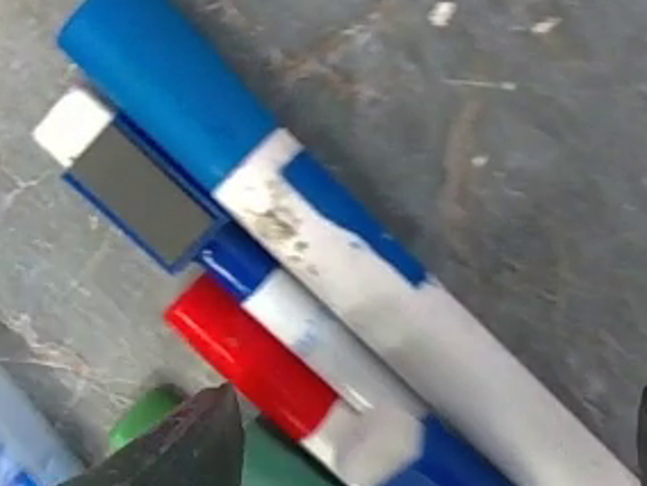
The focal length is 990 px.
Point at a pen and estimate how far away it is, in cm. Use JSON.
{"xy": [137, 46], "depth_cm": 13.9}
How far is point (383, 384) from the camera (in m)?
0.160
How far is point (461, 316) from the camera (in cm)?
15.5
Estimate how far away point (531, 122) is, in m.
0.155
